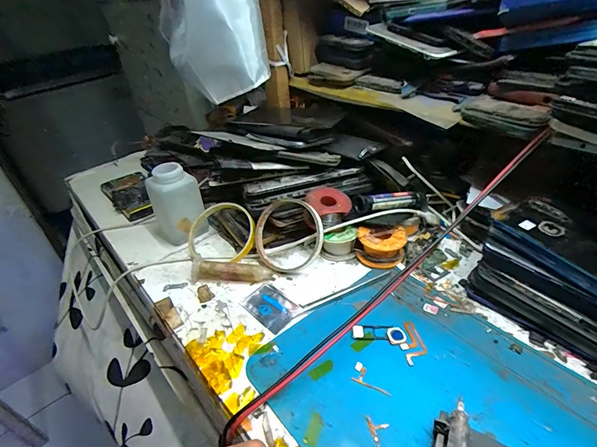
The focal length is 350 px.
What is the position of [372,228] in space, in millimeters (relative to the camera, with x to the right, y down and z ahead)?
(84, 6, 395)

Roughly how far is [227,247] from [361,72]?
0.935ft

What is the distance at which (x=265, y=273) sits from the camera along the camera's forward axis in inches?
15.09

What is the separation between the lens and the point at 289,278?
1.278 ft

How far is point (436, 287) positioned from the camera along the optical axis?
363 mm

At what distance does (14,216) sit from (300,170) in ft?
4.432

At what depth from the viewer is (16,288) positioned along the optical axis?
1329 millimetres

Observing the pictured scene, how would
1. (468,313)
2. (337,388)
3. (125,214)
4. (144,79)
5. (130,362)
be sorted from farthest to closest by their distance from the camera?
(144,79), (125,214), (130,362), (468,313), (337,388)

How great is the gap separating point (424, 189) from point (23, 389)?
1752 millimetres

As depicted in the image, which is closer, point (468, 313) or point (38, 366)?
point (468, 313)

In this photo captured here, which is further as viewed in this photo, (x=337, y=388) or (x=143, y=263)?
(x=143, y=263)

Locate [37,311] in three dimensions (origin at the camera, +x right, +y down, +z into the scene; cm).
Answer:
(-107.9, 36.5, 139.7)

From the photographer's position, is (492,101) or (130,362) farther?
(130,362)

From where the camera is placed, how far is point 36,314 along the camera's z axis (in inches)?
54.96

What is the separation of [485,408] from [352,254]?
0.196 meters

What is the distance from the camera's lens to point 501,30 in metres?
0.336

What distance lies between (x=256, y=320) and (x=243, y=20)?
1.123ft

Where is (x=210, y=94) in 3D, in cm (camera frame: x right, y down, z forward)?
(-11.5, -16.7, 45.5)

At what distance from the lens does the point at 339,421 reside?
0.256 m

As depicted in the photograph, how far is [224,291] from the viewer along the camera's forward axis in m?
0.377

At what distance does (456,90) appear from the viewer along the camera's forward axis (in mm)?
381

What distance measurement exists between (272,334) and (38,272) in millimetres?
1455

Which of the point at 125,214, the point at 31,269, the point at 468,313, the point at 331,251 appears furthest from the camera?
the point at 31,269
